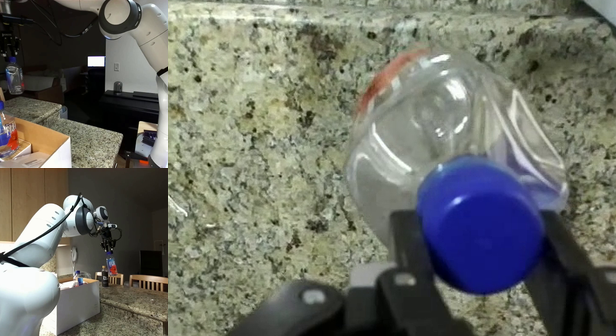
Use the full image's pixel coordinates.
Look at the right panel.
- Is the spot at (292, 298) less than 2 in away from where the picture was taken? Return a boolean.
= False
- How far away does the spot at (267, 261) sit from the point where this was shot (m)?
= 0.589
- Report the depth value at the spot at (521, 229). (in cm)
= 15.6
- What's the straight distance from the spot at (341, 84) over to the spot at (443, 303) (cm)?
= 41.2
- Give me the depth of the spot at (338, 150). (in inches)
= 21.2
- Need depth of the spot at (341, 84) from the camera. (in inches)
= 20.3
